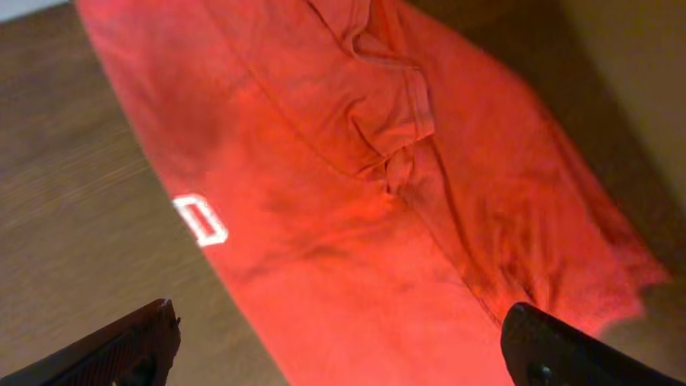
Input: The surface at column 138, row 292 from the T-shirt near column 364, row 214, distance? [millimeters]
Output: Estimated: 168 mm.
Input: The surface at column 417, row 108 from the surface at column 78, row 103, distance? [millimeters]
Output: Estimated: 259 mm.
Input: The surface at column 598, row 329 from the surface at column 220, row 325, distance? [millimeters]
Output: Estimated: 292 mm.
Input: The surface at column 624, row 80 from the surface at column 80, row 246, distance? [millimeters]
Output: Estimated: 465 mm.
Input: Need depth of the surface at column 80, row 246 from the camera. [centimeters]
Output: Its depth is about 23.9 cm.
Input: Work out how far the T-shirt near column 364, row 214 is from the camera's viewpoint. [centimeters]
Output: Approximately 26.6 cm.
